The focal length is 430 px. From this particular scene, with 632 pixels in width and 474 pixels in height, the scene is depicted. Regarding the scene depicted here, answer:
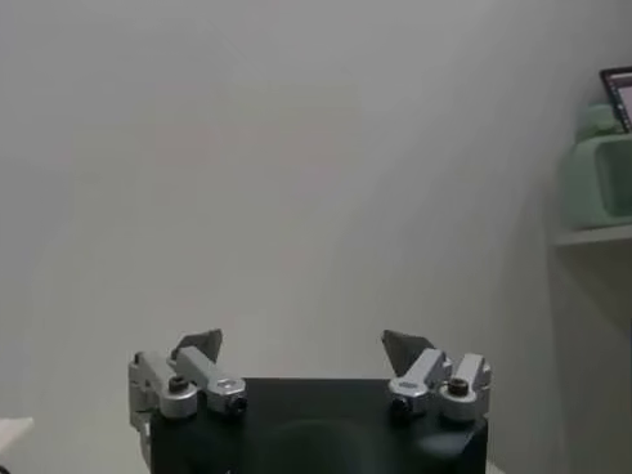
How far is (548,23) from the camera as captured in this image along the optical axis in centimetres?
76.6

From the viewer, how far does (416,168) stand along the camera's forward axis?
0.703m

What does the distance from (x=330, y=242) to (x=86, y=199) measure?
1.237ft

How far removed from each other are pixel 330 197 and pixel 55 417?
1.710 feet

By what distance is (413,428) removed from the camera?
0.140 metres

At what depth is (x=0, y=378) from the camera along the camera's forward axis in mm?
579

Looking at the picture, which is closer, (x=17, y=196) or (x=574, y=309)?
(x=17, y=196)

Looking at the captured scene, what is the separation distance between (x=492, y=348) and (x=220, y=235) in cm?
46.3

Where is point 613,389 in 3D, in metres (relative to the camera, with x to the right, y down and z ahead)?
(0.478, 0.246, 0.718)

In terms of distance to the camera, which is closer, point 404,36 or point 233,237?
point 233,237

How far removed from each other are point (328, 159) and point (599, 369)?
0.552 metres

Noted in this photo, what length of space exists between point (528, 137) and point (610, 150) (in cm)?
11.9

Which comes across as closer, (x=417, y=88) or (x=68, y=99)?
(x=68, y=99)

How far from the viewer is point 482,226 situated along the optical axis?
0.710 metres

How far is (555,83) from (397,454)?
2.638 feet

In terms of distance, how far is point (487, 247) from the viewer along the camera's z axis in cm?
70.8

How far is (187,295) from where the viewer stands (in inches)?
24.81

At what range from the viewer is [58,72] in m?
0.633

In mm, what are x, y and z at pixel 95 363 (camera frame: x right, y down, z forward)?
(-324, 187, 601)

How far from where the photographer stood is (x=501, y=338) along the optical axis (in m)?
0.698

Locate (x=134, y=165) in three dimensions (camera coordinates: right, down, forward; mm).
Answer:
(-279, -110, 637)
